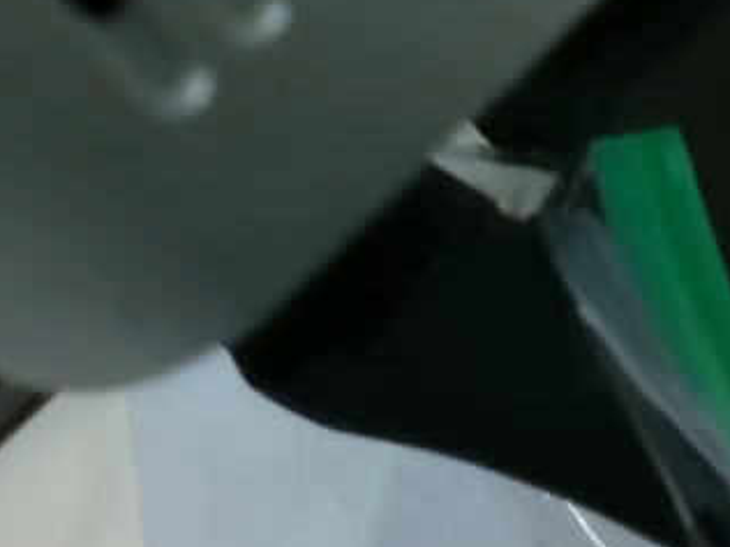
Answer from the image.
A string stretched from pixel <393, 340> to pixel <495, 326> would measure 9 mm.
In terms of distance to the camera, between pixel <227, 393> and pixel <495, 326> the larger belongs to pixel <227, 393>.
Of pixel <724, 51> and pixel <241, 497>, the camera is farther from pixel <241, 497>.
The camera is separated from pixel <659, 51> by 112 mm.
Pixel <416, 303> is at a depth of 117 mm.
